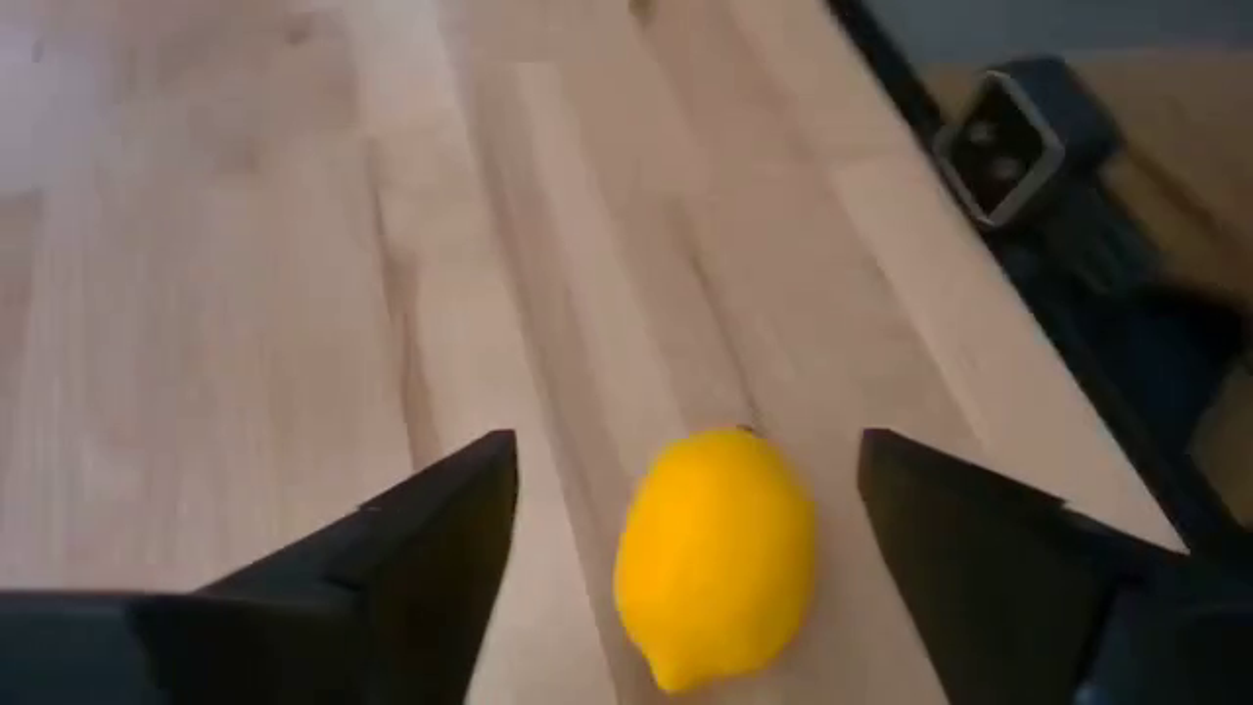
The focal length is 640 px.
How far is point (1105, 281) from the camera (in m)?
0.215
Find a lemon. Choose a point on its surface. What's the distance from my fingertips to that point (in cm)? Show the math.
Where the fingertips would meet: at (690, 469), depth ~ 11.0 cm
Lemon: at (715, 555), depth ~ 15.5 cm
Ahead = object depth - fingertip depth = 15.5 - 11.0 = 4.5 cm
Right of the fingertips ~ 1.0 cm
Down from the fingertips ~ 2.9 cm
Distance = sqrt(ahead**2 + right**2 + down**2) = sqrt(4.5**2 + 1.0**2 + 2.9**2) = 5.4 cm
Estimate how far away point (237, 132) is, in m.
0.289
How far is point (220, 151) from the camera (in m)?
0.284
